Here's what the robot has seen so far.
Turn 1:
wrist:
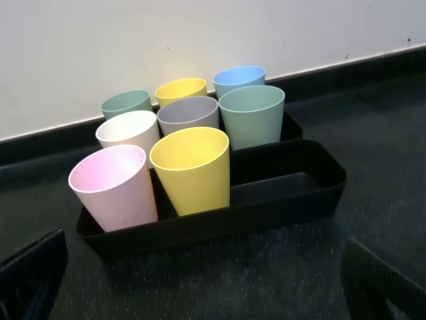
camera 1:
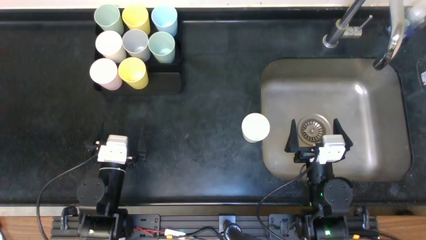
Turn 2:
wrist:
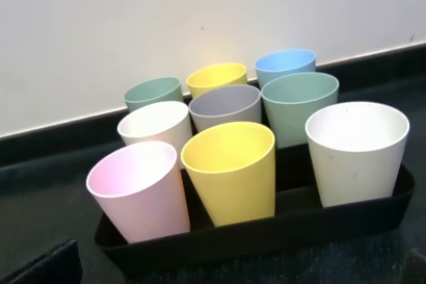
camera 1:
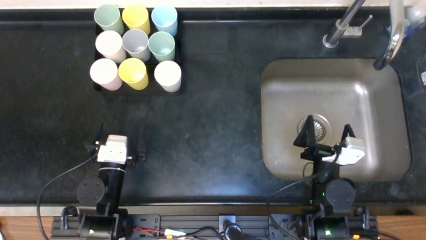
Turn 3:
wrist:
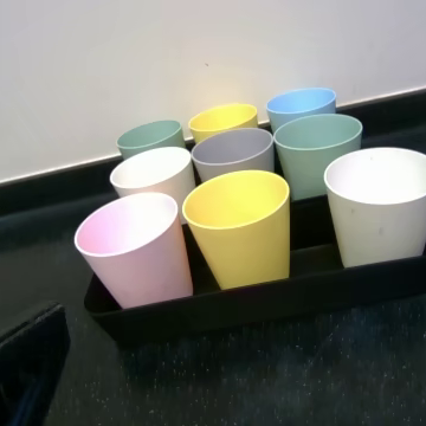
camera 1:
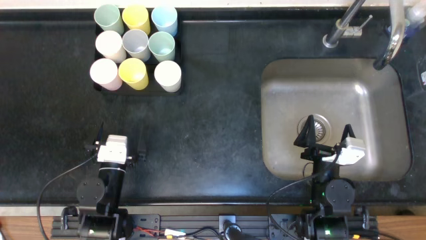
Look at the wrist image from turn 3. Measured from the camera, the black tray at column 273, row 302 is 27.2 centimetres away.
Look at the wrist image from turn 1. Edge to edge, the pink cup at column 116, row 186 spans 6.6 centimetres.
